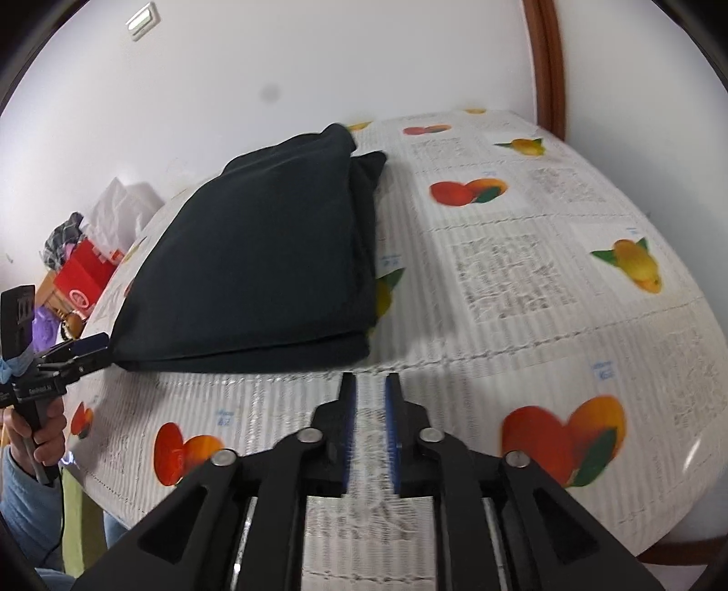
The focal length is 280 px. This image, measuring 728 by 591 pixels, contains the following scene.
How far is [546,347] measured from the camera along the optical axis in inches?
5.65

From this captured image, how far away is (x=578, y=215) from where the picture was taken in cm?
20.3

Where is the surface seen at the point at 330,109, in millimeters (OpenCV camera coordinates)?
(-82, -422, 478)

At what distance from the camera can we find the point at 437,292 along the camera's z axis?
18.8 cm

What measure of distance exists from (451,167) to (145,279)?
35.6 centimetres

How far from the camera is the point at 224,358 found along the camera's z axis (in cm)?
16.8

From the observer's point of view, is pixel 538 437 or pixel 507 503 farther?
pixel 538 437

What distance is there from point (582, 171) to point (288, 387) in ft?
1.302

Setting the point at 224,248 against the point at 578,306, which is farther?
the point at 224,248

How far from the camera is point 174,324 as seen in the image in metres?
0.173

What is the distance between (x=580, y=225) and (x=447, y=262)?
140 mm

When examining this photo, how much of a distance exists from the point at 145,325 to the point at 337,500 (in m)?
0.202

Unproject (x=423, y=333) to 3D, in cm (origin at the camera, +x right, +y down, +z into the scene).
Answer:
(3.3, 1.4, 17.1)

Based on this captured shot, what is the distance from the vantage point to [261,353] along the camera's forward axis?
0.537 ft

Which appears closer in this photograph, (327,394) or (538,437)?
(538,437)

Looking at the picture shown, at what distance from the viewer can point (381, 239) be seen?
23.7cm

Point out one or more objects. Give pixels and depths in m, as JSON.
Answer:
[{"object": "bench", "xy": [523, 318], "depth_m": 0.159}]

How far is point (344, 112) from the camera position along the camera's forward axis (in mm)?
485
